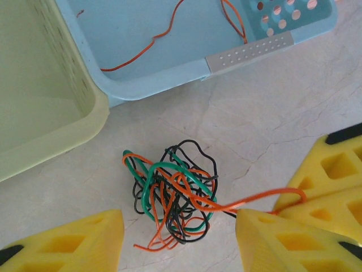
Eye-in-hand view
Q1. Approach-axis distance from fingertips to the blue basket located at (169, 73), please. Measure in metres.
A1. Around 0.058m to go.

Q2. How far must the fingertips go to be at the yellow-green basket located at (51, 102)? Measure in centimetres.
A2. 14.4cm in a straight line.

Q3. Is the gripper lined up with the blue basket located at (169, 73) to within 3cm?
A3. No

